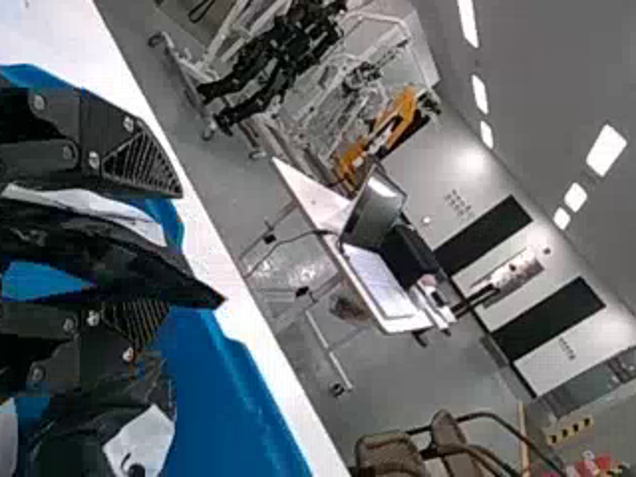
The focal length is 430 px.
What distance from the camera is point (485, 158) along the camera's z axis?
7.271 meters

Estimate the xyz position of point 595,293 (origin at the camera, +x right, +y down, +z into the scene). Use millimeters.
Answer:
(4741, 934, 7324)

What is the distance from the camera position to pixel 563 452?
670.4 centimetres

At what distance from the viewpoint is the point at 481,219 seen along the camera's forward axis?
739.2cm

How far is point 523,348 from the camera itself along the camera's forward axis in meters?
7.604

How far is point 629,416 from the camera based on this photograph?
640.6cm

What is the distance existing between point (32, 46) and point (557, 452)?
8333 millimetres

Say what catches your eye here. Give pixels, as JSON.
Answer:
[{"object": "crumpled black packet", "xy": [100, 243]}]

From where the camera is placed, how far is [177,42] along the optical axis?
154.52 inches

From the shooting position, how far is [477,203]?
7.342 meters

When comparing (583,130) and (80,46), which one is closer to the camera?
(80,46)

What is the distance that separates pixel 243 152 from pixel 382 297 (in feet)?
8.884

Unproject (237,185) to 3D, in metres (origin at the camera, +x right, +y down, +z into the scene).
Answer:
(-0.559, -0.367, 3.000)

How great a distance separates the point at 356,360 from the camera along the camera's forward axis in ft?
9.007

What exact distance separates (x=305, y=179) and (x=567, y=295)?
748.3 cm

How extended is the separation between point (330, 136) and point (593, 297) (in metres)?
5.395

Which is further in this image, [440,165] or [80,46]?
[440,165]

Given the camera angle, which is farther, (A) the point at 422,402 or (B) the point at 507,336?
(B) the point at 507,336
